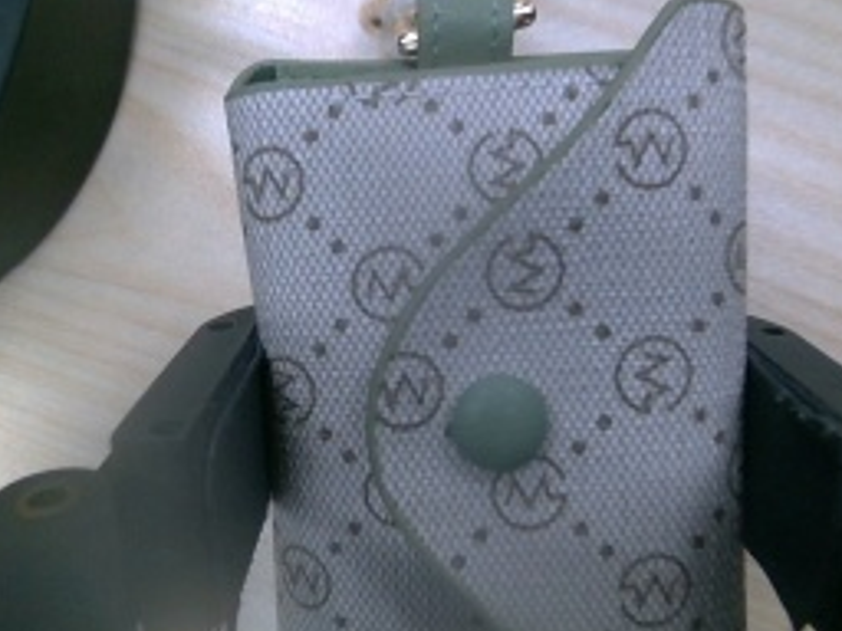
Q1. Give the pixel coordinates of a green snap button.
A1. (501,419)

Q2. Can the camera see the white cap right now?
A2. No

